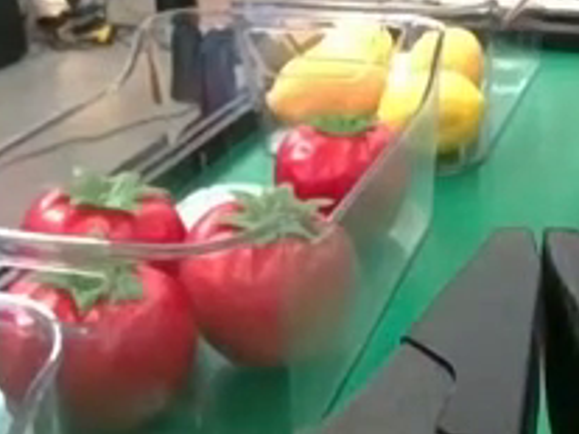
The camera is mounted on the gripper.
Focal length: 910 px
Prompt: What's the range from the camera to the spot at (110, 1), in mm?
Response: Approximately 4380mm.

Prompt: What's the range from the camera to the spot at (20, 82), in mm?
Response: Approximately 3601mm.

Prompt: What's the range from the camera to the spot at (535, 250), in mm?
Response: Approximately 96mm.

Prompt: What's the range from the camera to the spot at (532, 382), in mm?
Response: Approximately 69mm.

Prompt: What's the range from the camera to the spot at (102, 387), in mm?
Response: Approximately 340mm.

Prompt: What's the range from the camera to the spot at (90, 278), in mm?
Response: Approximately 348mm.

